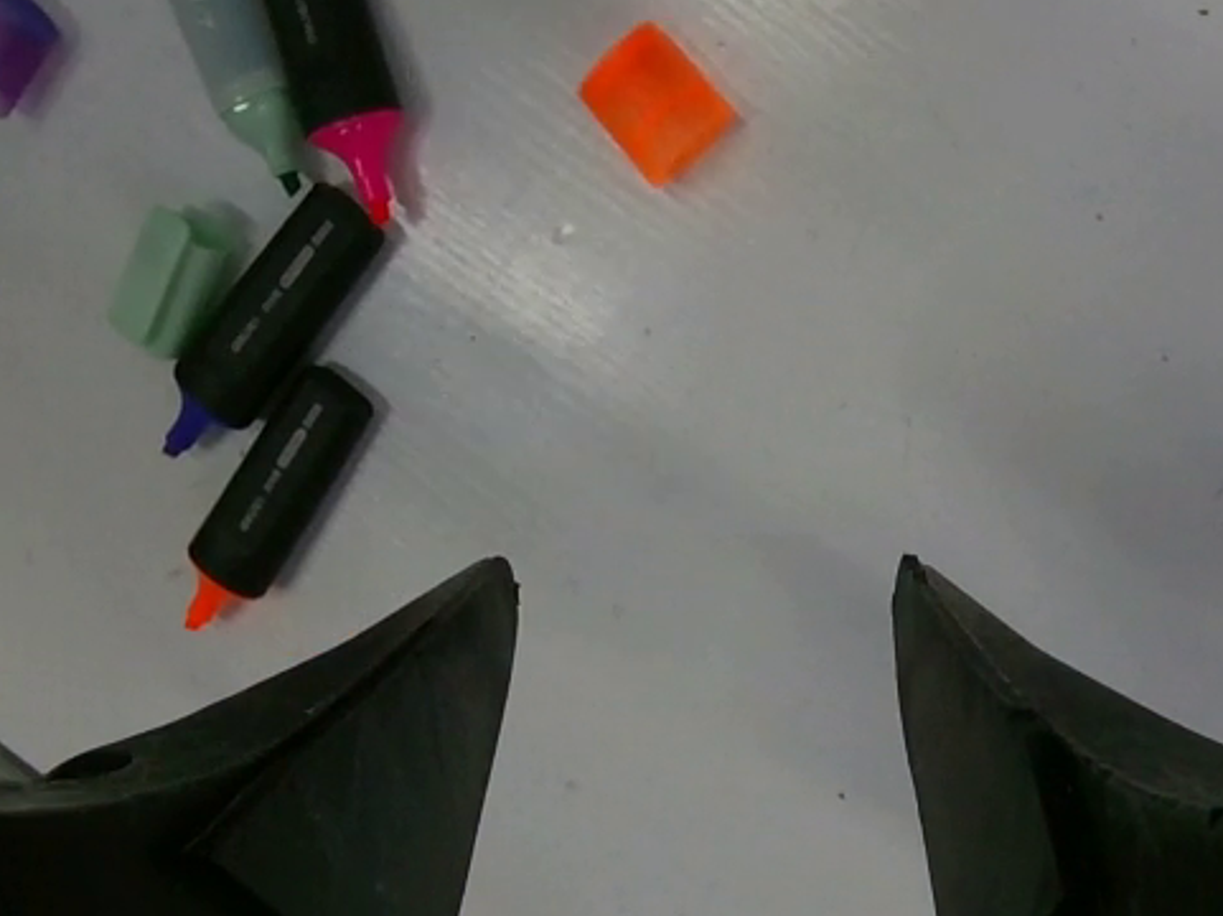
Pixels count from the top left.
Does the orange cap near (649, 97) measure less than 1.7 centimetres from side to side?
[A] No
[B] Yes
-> [A] No
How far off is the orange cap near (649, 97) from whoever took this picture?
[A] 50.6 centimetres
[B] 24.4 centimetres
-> [B] 24.4 centimetres
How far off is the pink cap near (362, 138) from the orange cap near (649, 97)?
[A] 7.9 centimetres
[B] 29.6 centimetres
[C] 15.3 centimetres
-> [A] 7.9 centimetres
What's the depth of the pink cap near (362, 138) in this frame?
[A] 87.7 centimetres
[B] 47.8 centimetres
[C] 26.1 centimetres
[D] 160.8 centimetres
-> [C] 26.1 centimetres
